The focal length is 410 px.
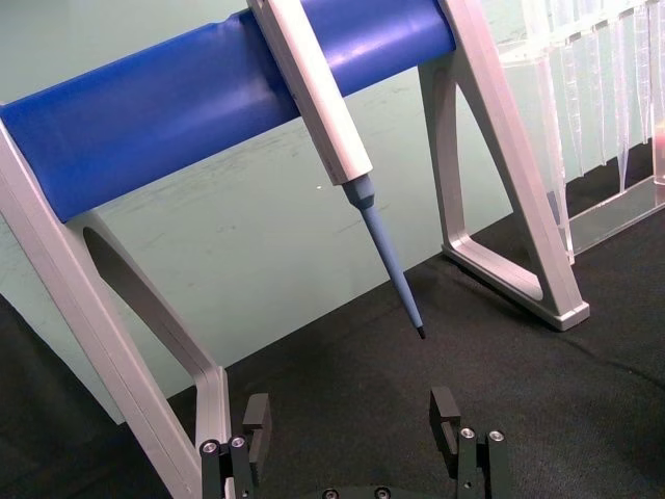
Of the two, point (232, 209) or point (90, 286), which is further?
point (232, 209)

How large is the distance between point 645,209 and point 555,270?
6.69 inches

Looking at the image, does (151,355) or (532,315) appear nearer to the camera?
(532,315)

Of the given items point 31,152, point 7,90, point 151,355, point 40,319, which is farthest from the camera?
point 151,355

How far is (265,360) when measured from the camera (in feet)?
1.328

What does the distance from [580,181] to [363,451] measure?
1.294 ft

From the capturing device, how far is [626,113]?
42.5cm

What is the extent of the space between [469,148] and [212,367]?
60.6 cm

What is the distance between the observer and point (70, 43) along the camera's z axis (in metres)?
0.533

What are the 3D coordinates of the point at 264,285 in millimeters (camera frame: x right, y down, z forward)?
(-124, 75, 730)

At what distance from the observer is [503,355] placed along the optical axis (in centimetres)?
30.9

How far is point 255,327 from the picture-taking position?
2.456ft

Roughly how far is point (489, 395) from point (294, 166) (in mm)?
495

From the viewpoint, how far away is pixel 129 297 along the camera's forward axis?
36.5 centimetres

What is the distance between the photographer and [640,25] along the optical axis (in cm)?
37.3

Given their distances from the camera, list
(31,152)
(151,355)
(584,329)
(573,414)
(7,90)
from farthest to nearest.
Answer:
(151,355) → (7,90) → (584,329) → (573,414) → (31,152)

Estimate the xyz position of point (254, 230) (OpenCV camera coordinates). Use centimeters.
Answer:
(-13.6, -2.2, 69.4)

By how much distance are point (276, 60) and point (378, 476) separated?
10.11 inches

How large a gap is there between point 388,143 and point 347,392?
0.502m

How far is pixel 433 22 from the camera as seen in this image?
0.841ft

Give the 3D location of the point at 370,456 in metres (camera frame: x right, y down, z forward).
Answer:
(0.024, 0.142, 0.271)

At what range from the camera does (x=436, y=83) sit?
316mm

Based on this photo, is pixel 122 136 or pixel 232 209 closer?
pixel 122 136
